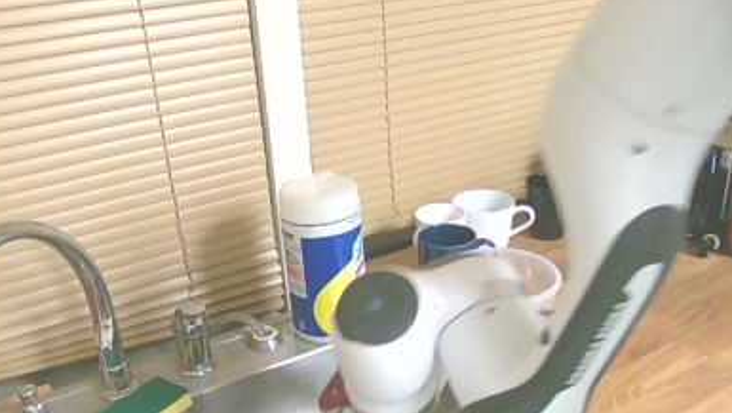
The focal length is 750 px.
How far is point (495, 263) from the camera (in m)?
0.657
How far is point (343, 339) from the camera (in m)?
0.617
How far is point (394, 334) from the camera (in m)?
0.588
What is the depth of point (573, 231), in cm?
51.3
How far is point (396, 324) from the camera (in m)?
0.591
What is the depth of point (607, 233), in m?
0.493
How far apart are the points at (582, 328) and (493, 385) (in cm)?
10.0
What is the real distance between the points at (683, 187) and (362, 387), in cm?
30.1
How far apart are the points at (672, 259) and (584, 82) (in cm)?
13.5
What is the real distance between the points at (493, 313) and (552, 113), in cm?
18.6
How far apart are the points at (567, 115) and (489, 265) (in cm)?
19.2
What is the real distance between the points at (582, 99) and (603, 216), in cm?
7.7
